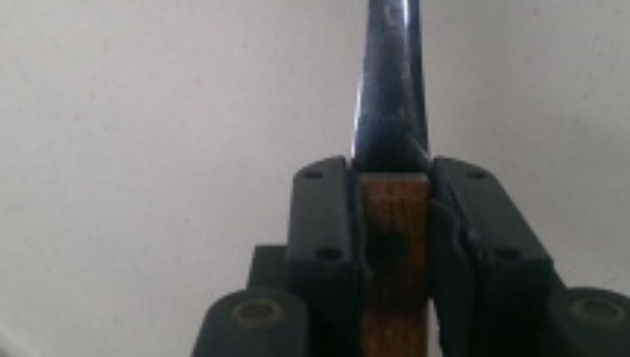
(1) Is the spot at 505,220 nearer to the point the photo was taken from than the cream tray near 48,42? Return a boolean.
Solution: True
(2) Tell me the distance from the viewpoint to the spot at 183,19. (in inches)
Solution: 6.2 inches
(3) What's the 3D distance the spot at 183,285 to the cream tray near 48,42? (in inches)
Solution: 2.9 inches
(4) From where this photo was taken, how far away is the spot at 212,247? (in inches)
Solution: 6.5 inches
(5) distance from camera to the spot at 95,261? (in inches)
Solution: 6.9 inches
